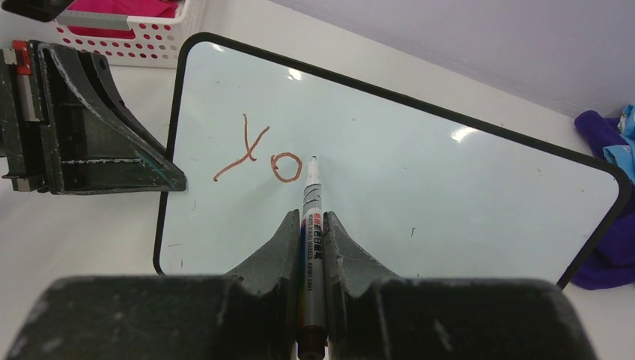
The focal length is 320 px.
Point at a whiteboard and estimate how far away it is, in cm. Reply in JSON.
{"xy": [461, 199], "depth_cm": 19.7}
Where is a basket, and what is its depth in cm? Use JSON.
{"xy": [148, 50], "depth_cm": 43.0}
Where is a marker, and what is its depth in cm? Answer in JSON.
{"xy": [311, 305], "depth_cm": 9.5}
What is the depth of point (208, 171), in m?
0.245
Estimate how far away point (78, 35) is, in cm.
40.3
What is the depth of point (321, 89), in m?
0.200
